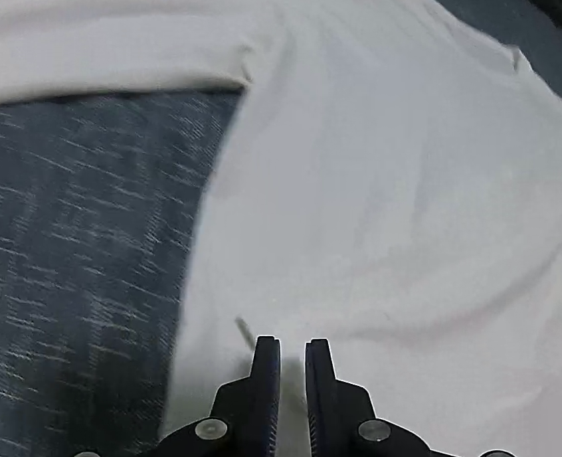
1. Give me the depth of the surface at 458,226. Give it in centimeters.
About 20.8 centimeters.
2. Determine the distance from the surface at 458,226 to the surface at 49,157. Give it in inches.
roughly 7.9 inches
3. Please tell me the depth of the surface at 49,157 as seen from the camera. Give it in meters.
Roughly 0.143 meters from the viewpoint.
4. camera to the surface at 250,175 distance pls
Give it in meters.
Looks like 0.174 meters.
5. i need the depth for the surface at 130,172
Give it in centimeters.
Approximately 15.5 centimeters.
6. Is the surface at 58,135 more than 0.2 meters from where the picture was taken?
No.
